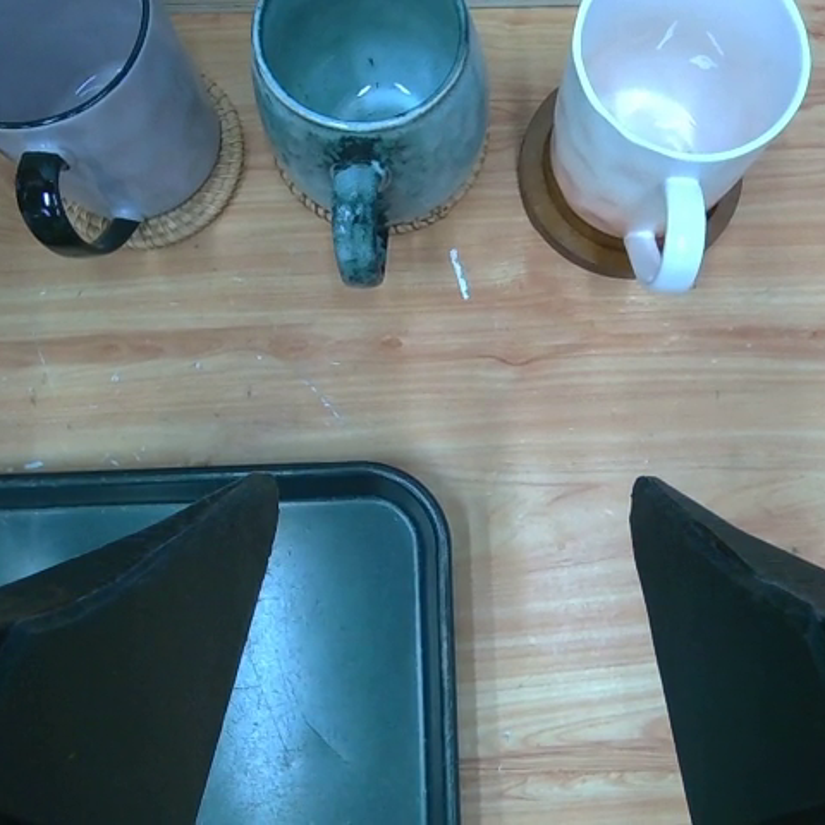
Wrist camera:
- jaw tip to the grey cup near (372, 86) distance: 24.7 cm
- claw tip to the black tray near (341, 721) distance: 19.8 cm
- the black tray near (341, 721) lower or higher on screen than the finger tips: lower
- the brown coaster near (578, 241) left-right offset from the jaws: right: 5.4 cm
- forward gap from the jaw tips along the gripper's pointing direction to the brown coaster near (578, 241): 18.7 cm
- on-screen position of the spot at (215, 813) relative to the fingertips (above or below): below
